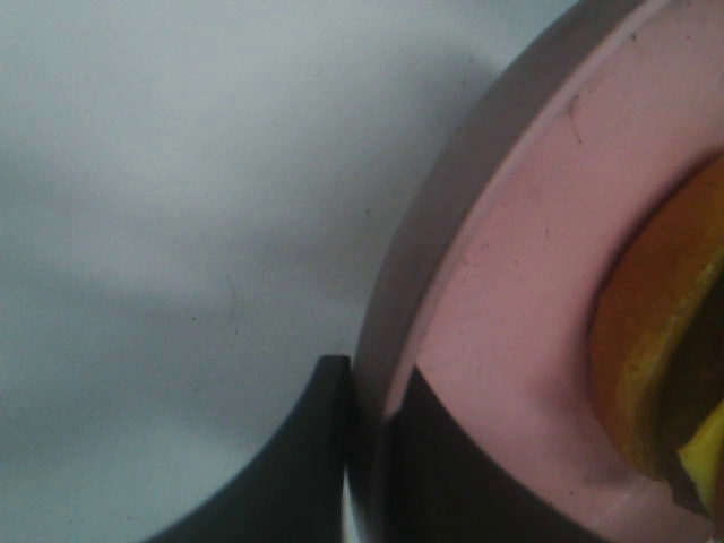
the pink plate at pixel [509, 341] range from camera:
5 in
the surface at [351, 240] range from camera:
9 in
the surface at [513, 330] range from camera:
5 in
the burger at pixel [668, 341] range from camera:
5 in
the surface at [352, 226] range from camera:
9 in
the surface at [601, 51] range from camera:
3 in
